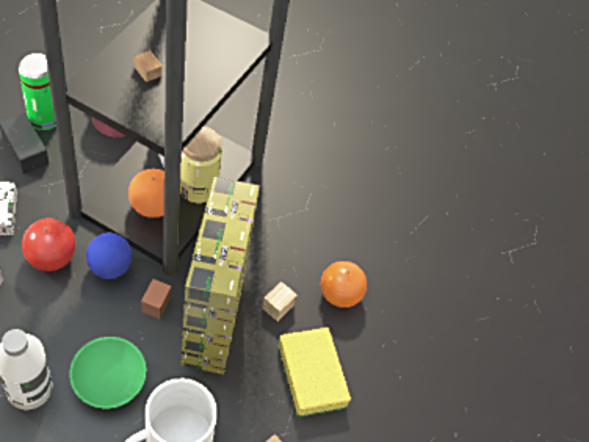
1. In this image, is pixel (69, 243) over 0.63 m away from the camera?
Yes
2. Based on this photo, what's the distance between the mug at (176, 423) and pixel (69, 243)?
Roughly 0.30 m
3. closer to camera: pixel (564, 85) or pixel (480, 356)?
Pixel (480, 356)
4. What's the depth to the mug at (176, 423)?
Roughly 1.10 m
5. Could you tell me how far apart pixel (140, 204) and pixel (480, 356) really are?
Roughly 0.54 m
